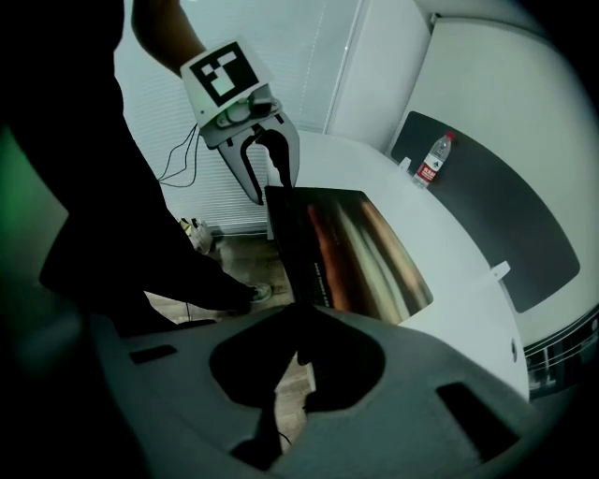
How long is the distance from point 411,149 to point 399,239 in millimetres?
558

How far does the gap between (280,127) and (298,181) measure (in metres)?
0.129

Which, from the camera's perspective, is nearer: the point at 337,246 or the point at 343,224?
the point at 337,246

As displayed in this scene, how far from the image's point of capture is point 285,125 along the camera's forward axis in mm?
162

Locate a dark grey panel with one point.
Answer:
(496,216)

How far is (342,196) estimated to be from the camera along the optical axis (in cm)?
25.4

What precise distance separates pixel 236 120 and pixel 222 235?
1.223m

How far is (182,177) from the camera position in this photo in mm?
705

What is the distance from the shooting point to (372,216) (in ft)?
0.767

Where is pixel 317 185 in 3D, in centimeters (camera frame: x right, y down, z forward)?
(3.9, -10.8, 28.5)

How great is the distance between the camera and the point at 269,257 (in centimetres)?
115.2

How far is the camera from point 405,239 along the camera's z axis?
22.8 centimetres

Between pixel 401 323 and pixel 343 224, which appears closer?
pixel 401 323

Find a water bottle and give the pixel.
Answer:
[431, 158]

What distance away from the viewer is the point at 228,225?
111.7 cm

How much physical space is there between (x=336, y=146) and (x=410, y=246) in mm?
541

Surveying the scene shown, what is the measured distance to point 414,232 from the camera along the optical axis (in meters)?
0.250

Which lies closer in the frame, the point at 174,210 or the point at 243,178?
the point at 243,178

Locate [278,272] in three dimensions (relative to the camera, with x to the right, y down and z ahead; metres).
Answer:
(-0.163, 0.281, 1.082)
